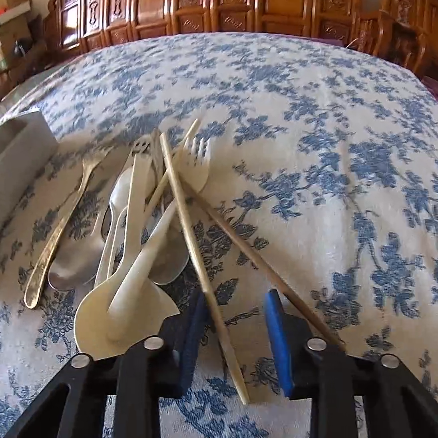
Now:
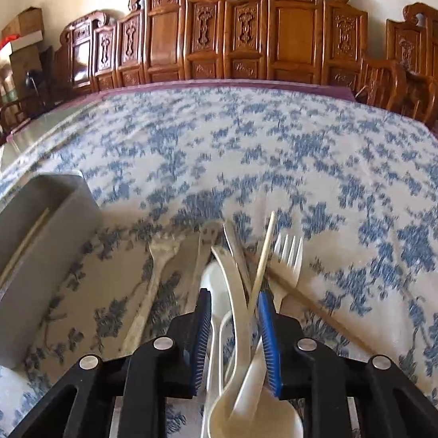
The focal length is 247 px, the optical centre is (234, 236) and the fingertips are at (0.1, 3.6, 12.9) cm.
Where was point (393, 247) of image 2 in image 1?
[341, 158]
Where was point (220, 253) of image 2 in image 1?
[140, 157]
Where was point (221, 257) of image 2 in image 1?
[138, 160]
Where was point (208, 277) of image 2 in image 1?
[121, 177]
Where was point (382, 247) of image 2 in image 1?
[325, 156]
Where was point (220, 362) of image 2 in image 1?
[112, 254]
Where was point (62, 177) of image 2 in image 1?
[24, 116]
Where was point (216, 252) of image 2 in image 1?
[136, 157]
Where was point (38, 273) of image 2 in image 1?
out of view
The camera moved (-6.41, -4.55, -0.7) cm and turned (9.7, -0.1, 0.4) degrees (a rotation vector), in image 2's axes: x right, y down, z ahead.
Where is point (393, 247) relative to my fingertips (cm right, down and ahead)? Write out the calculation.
Same point in image 1: (341, 158)
Lens distortion: too large to triangulate
Depth by eye: about 20.4 cm
Right of the camera: about 15.5 cm
Down from the camera: about 1.0 cm
From the fingertips = (right, down, depth) - fingertips = (15.5, 1.0, 20.4) - (0.1, 3.6, 12.9) = (15.4, -2.6, 7.5) cm
Between the fingers? no
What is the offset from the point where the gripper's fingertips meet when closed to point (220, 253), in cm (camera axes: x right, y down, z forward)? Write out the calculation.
Same point in image 1: (140, 157)
Lens distortion: too large to triangulate
Depth by eye: about 19.5 cm
Right of the camera = (x - centre x) * depth / focal length = (220 - 234) * 19.5 / 247 = -1.1 cm
Down from the camera = (y - centre y) * depth / focal length = (253 - 236) * 19.5 / 247 = 1.3 cm
From the fingertips = (right, down, depth) - fingertips = (-1.1, 1.3, 19.5) - (0.1, 3.6, 12.9) = (-1.2, -2.3, 6.6) cm
Between the fingers? no
